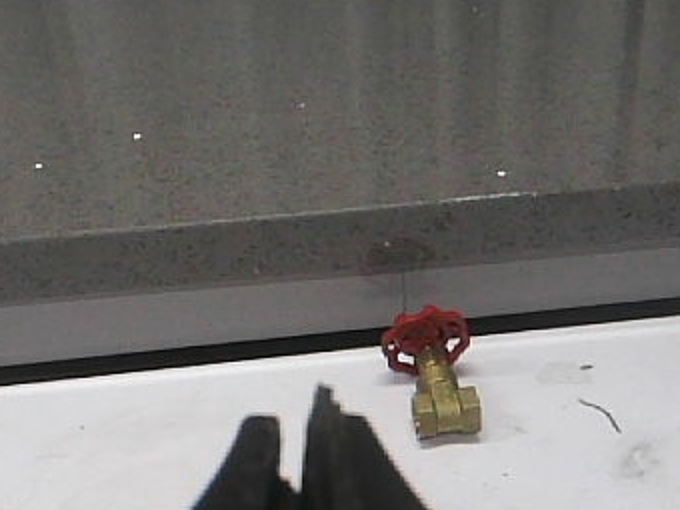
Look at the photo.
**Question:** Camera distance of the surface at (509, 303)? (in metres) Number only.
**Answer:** 0.621

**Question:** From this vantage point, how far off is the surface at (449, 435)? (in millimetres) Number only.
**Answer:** 532

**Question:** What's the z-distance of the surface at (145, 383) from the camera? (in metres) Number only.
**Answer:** 0.587

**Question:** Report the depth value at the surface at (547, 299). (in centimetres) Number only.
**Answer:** 62.3

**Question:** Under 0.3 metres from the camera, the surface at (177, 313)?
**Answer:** No

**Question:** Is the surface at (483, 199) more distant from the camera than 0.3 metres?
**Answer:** Yes

